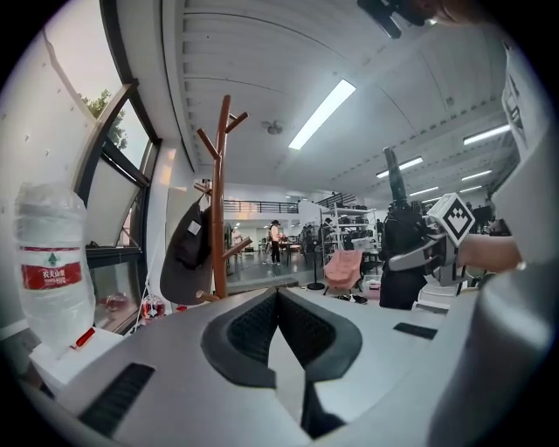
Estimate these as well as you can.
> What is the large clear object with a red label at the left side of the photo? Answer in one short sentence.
It is a large clear plastic water bottle.
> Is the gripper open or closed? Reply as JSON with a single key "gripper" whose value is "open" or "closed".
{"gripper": "open"}
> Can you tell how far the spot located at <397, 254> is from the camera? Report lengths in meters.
0.2
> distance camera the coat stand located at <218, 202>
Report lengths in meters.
0.3
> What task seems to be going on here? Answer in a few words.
Possibly hanging or taking down a bag
